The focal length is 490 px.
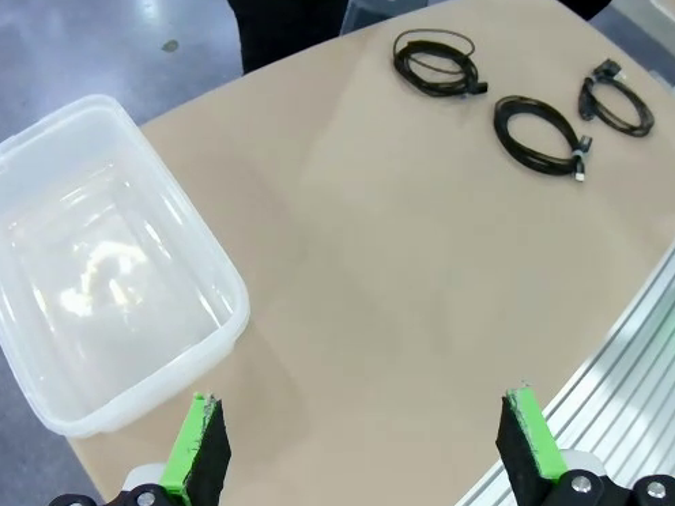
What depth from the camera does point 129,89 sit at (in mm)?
1844

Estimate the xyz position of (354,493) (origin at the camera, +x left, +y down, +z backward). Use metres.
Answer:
(-0.014, 0.229, -0.433)

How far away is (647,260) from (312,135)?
0.508 metres

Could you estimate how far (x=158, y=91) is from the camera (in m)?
1.845

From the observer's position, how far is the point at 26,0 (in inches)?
83.43

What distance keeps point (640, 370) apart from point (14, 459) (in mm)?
1542

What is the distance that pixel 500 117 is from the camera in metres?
0.691

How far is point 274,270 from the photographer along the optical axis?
541mm

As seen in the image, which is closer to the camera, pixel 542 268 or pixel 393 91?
pixel 542 268

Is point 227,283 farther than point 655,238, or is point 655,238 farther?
point 655,238

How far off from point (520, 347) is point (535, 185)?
24.8 centimetres

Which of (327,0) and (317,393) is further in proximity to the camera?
(327,0)

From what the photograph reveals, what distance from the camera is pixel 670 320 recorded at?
74.7 cm

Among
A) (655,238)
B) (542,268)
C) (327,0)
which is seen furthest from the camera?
(327,0)

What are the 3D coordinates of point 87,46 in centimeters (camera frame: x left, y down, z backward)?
(116.2, -96.1, -195.3)

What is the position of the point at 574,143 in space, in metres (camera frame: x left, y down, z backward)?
(-0.366, -0.174, -0.694)

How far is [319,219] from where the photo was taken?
0.580 m

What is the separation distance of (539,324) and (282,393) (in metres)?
0.308

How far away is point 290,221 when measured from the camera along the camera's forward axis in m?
0.574

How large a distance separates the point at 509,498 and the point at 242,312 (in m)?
0.453

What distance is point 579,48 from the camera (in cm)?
86.5

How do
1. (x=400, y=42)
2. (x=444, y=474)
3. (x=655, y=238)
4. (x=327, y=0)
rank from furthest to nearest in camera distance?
(x=327, y=0)
(x=400, y=42)
(x=655, y=238)
(x=444, y=474)

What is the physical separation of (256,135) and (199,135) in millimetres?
76
